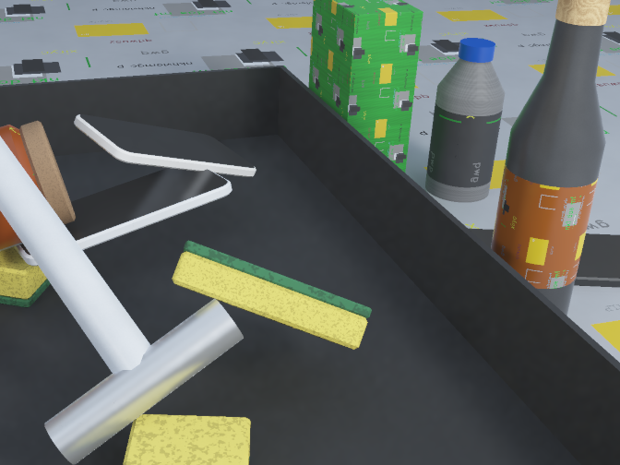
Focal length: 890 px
Need depth of the box at column 368, row 67 from the camera. Measure in inches.
Approximately 30.0 in

Farther one, the bottle at column 555, row 158 or the point at column 600, row 318?
The point at column 600, row 318

Quick one: depth of the phone at column 162, row 147 in inches?
Approximately 26.3 in

In the actual world, the point at column 446, row 141 is how far from the bottle at column 555, row 158 in inches?
Approximately 9.2 in

How much distance lies between the phone at column 162, row 147 and the point at column 504, row 420, point to point in inches?
Approximately 12.4 in

What's the range from the camera to the sponge at column 271, row 295 in inches?
Approximately 19.2 in

